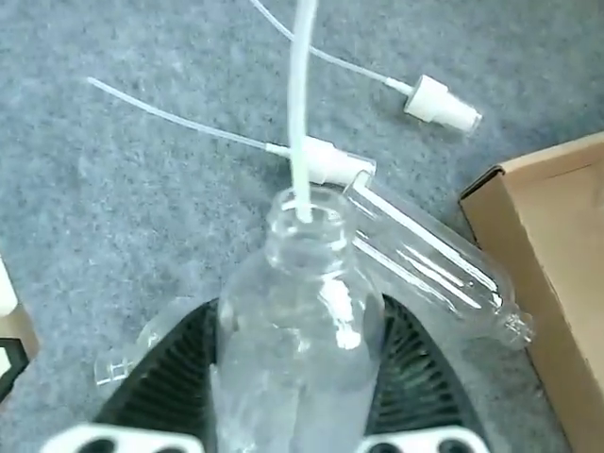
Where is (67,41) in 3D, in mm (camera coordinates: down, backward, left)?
(-103, -236, 136)

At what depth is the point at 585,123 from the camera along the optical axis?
27.3cm

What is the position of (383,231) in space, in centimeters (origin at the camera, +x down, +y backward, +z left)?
(0.2, -21.9, -3.6)

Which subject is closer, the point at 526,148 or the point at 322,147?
the point at 322,147

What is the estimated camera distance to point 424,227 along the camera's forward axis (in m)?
0.209

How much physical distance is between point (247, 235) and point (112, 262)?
0.212 feet

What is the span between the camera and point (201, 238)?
0.698 ft

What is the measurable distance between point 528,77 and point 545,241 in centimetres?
11.2

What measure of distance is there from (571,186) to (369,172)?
12.9cm

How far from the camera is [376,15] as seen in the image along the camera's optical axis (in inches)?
10.84

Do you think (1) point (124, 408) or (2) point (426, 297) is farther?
(2) point (426, 297)

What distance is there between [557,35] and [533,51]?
0.027 m

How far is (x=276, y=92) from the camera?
24.6 cm

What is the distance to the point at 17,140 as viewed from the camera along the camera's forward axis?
0.215 m

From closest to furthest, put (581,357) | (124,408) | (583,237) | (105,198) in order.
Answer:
(124,408) → (581,357) → (105,198) → (583,237)

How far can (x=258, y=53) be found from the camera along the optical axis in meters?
0.253

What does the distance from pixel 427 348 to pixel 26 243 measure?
19.0 centimetres

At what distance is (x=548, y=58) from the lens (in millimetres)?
286

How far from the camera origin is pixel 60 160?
0.705 feet

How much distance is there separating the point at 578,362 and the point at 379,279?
0.094 m

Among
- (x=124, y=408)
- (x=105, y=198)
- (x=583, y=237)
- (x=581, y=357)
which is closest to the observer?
(x=124, y=408)

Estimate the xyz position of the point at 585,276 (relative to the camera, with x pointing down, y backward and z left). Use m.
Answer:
(0.028, -0.237, -0.151)

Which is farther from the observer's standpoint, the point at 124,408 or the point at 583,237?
the point at 583,237
